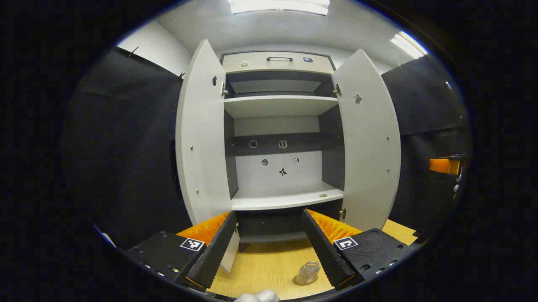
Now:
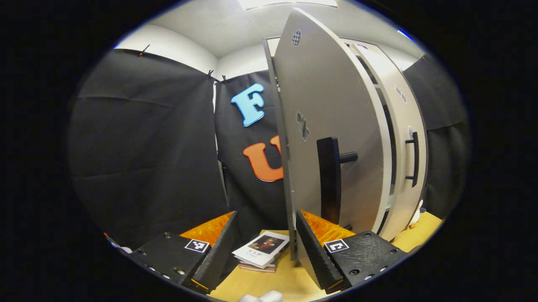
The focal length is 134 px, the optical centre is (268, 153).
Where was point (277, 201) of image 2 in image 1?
hidden
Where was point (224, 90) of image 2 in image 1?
hidden
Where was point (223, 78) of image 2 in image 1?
hidden
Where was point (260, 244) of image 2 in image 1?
hidden
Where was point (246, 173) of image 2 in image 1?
hidden
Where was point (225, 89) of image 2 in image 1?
hidden
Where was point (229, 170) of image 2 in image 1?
hidden
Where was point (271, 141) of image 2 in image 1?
hidden
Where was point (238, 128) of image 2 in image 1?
hidden
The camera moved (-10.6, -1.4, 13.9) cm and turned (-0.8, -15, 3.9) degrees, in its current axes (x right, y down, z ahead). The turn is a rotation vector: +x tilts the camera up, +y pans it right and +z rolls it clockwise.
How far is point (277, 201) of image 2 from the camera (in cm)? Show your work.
In image 1: hidden, so can't triangulate
Depth ~ 90.1 cm
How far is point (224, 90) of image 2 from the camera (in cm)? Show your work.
In image 1: hidden, so can't triangulate
Depth ~ 95.9 cm
